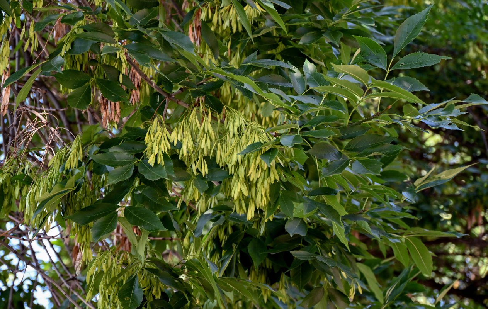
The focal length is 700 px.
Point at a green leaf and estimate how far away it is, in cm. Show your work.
Location: (418, 60)
Endpoints: (391, 68), (451, 57)
Size in the image = √((451 - 391)² + (68 - 57)²) = 61 px
Physical size ≈ 8.1 cm
Depth = focal length × physical size / size in the image = 700 × 8.1 / 61 = 93.0 cm
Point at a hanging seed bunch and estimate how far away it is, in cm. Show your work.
Location: (245, 164)
Endpoints: (233, 109), (254, 215)
Size in the image = √((254 - 233)² + (215 - 109)²) = 108 px
Physical size ≈ 15.7 cm
Depth = focal length × physical size / size in the image = 700 × 15.7 / 108 = 101.8 cm
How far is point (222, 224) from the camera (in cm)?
129.2
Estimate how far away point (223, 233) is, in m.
1.286
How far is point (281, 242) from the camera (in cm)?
123.5
